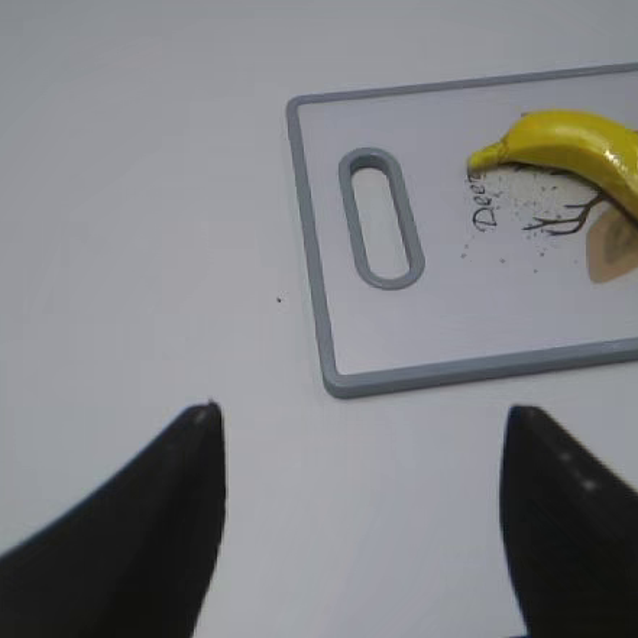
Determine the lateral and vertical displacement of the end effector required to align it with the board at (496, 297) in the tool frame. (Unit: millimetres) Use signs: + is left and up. [-77, -79]
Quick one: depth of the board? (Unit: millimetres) 393
